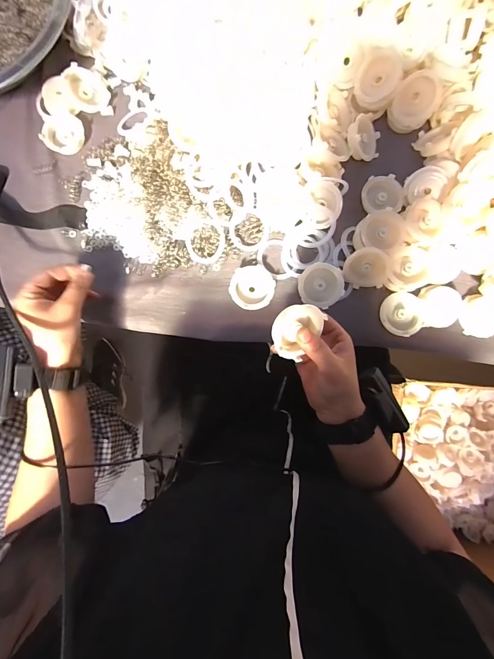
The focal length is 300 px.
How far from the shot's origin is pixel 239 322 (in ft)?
1.278

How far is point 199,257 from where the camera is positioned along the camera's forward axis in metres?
0.394

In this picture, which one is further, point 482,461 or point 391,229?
point 482,461

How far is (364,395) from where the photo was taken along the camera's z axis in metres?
0.320

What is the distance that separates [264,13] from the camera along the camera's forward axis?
0.370 m

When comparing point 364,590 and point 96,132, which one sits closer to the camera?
point 364,590

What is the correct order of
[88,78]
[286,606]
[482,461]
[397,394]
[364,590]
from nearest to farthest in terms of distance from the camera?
[286,606] < [364,590] < [88,78] < [397,394] < [482,461]

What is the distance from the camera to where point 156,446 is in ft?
1.603

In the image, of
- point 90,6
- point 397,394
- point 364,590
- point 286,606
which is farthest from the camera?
point 397,394

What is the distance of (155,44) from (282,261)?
1.070 feet

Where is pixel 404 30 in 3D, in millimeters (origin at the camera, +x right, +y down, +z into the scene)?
(207, -391, 392)

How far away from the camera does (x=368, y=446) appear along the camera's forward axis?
1.035ft

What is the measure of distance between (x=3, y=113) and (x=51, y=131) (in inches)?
3.02

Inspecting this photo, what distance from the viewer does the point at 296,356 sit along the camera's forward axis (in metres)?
0.287

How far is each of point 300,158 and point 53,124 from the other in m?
0.343

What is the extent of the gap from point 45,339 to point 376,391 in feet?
1.139

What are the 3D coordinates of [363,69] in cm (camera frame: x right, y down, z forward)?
(15.0, -33.5, 38.7)

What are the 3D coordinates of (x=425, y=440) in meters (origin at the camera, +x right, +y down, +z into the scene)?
(0.458, 0.285, 0.770)

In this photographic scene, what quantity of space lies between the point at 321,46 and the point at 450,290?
1.149ft

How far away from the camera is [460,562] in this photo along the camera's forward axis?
0.286 meters

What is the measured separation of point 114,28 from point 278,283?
386 millimetres

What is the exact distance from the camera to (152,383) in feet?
1.832

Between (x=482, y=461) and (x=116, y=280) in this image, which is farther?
(x=482, y=461)
